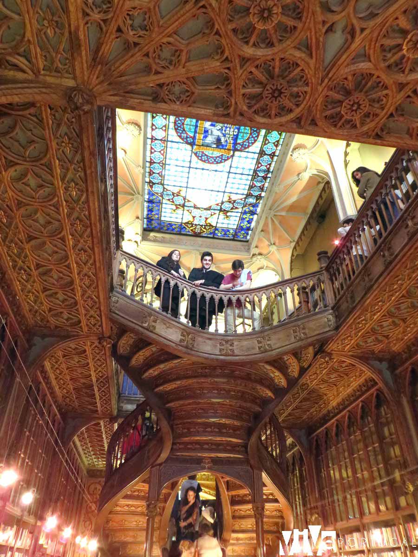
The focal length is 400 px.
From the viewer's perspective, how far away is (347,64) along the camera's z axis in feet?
10.8

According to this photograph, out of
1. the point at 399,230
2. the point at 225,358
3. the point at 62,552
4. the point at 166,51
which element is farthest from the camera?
the point at 62,552

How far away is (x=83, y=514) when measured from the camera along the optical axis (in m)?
12.7

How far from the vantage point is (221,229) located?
14.3m

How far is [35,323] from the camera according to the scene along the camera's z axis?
5.95m

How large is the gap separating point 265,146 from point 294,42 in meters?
8.48

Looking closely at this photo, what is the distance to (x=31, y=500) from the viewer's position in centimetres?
711

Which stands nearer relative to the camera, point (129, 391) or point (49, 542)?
point (49, 542)

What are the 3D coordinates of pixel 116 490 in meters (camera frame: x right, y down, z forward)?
(-1.86, 4.29, 8.06)

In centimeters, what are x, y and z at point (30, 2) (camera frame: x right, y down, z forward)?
(-115, -179, 258)

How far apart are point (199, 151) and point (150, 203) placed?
8.71ft

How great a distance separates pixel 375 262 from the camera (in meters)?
5.41

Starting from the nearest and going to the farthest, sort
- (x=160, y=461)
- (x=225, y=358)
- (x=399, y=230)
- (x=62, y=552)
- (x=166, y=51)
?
(x=166, y=51)
(x=399, y=230)
(x=225, y=358)
(x=160, y=461)
(x=62, y=552)

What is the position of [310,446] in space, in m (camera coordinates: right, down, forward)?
(2.65, 4.39, 10.41)

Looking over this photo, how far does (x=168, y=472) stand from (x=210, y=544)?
201 centimetres

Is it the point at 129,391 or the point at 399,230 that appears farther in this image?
the point at 129,391

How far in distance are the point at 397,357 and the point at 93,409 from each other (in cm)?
644

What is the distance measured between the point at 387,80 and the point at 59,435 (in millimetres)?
9048

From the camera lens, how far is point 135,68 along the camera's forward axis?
10.3 ft

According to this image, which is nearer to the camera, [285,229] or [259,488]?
[259,488]

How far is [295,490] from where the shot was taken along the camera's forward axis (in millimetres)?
11156

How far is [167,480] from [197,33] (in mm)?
7931

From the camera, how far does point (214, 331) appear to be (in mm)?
6824
